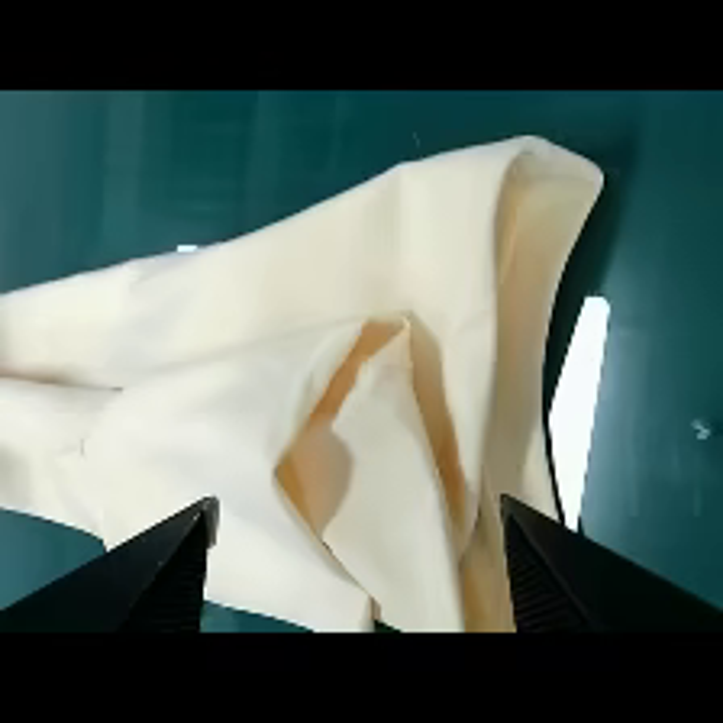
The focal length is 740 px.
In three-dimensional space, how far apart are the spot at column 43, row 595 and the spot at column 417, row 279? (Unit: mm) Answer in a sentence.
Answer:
The 3D distance between the spot at column 43, row 595 and the spot at column 417, row 279 comes to 212mm.
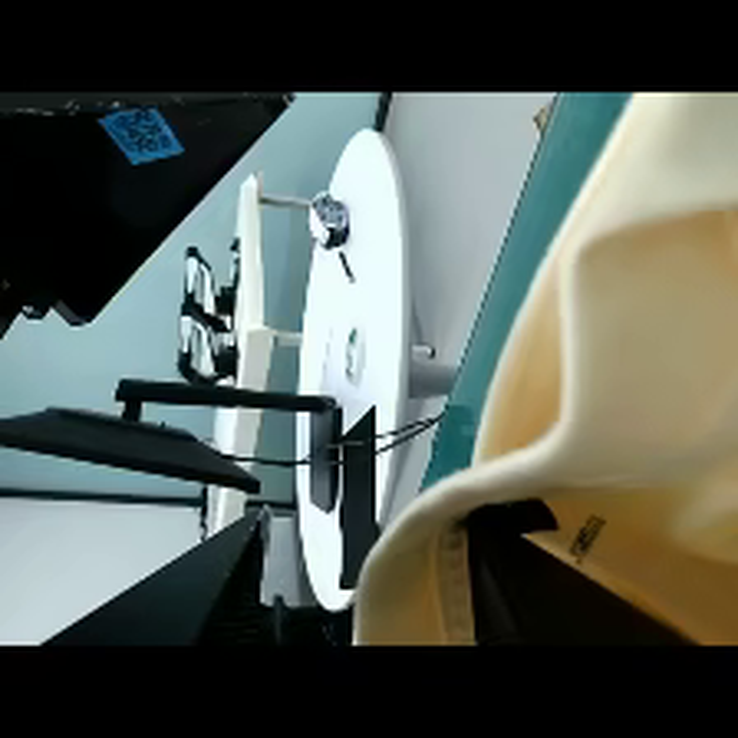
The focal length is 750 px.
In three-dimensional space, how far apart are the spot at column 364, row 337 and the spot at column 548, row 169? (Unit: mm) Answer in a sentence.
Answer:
The 3D distance between the spot at column 364, row 337 and the spot at column 548, row 169 comes to 645mm.
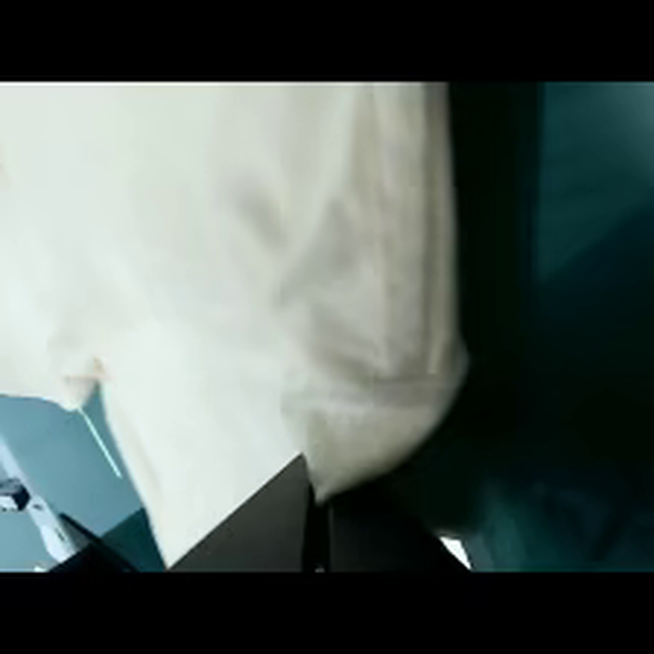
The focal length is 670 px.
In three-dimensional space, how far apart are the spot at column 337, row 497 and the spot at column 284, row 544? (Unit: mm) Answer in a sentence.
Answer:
The 3D distance between the spot at column 337, row 497 and the spot at column 284, row 544 comes to 24mm.
